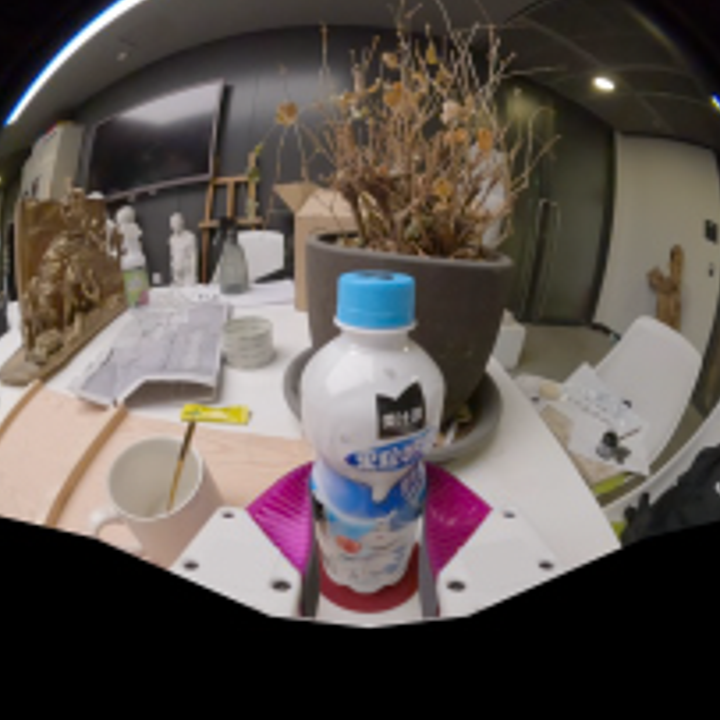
Input: From where this photo was taken, how far away is the spot at pixel (370, 505)?
[A] 4.4 inches
[B] 2.9 inches
Output: A
Input: what is distance of the spot at pixel (168, 136) to the camera
[A] 33.7 inches
[B] 110.6 inches
[C] 61.1 inches
Output: C
Input: From the camera's point of view, which is nearer: the cup at (150, 484) or the spot at pixel (203, 271)?
[A] the cup at (150, 484)
[B] the spot at pixel (203, 271)
Output: A
